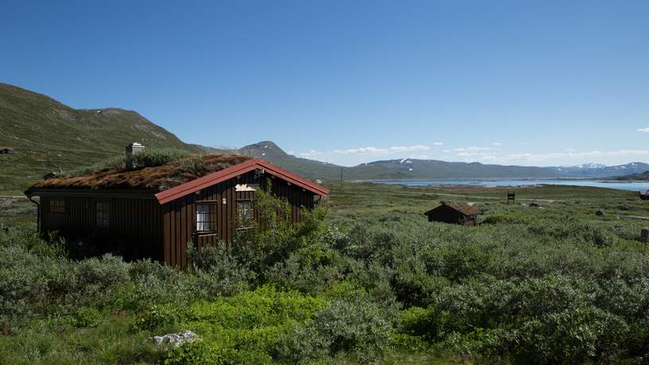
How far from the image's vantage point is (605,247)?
690 inches

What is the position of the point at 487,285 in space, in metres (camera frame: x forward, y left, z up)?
(11.56, -4.31, -2.72)

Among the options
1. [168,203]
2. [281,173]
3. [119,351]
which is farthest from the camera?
[281,173]

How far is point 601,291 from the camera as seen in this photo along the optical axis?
31.2 feet

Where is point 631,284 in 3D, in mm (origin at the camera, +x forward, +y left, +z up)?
(11250, -7898, -2622)

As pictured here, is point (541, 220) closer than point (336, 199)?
Yes

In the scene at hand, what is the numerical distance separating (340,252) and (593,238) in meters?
13.1

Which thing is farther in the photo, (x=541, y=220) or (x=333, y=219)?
(x=333, y=219)

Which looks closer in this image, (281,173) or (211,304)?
(211,304)

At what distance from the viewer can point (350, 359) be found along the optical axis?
8.13 meters

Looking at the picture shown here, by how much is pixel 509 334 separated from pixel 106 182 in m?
14.2

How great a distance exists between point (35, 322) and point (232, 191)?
7271mm

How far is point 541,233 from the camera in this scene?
72.6ft

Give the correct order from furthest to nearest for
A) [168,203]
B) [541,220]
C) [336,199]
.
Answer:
1. [336,199]
2. [541,220]
3. [168,203]

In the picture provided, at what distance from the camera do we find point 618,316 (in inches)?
327

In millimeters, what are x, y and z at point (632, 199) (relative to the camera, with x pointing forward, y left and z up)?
(73000, -51513, -2925)

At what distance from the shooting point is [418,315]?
10125mm

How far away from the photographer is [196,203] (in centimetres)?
1450

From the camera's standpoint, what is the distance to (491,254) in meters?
13.9

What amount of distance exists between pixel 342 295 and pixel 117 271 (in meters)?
6.03

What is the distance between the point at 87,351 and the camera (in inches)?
326

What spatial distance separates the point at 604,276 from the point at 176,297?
450 inches

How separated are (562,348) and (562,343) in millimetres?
109
